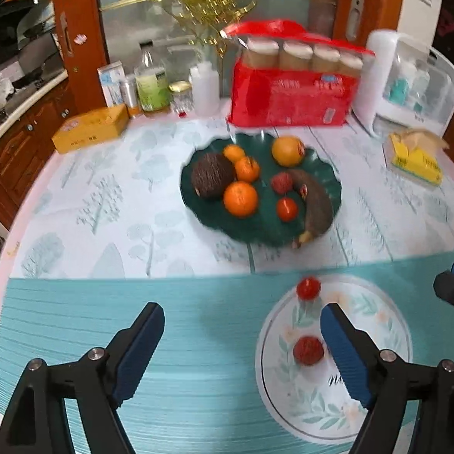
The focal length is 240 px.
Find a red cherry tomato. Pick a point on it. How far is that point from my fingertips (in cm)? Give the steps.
Where the fingertips would meet: at (239, 306), depth ≈ 13.1 cm
Red cherry tomato: at (286, 206), depth ≈ 30.6 cm
Ahead = object depth − fingertip depth = 30.6 − 13.1 = 17.5 cm
Right of the fingertips ≈ 6.3 cm
Down from the fingertips ≈ -8.4 cm
Distance = √(ahead² + right² + down²) = √(17.5² + 6.3² + (-8.4)²) = 20.4 cm
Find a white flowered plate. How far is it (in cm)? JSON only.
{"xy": [310, 401], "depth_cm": 20.1}
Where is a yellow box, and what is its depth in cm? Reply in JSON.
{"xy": [96, 126], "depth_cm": 40.5}
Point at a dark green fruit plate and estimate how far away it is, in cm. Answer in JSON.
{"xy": [263, 227], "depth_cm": 31.1}
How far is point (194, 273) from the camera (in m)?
0.278
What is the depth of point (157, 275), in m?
0.275
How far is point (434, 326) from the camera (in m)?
0.238
